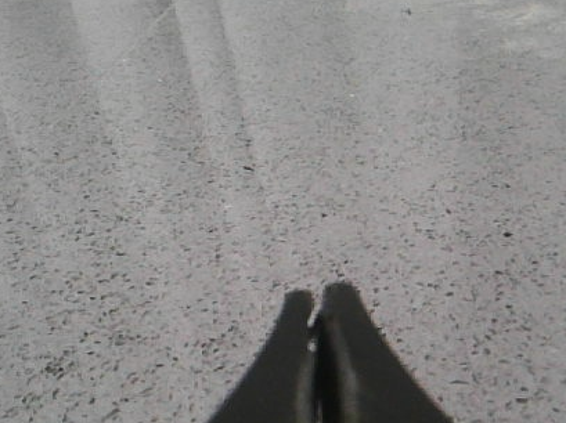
Please tell me the depth of the spot at (436, 224) as seen from the camera. I need it in mm. Roughly is fine.
=> Approximately 274 millimeters.
Can you estimate how far the spot at (485, 227) is from the spot at (229, 245)? I need it in mm. Roughly is fine.
=> That's roughly 102 millimeters.
I'd like to know the distance between the spot at (489, 107) and the spot at (80, 87). I need it in mm. Roughly is fine.
=> Best guess: 254 millimeters.
When you look at this picture and think about how far things are from the camera, which would you say is nearer, the spot at (454, 68) or the spot at (485, 227)?
=> The spot at (485, 227) sits closer.
Along the viewing direction, how far away is the spot at (336, 61)? I need it in mm. Roughly is fine.
=> 441 millimeters.
In terms of depth, which comes first from the camera: the spot at (489, 107) or the spot at (80, 87)?
=> Should be the spot at (489, 107).
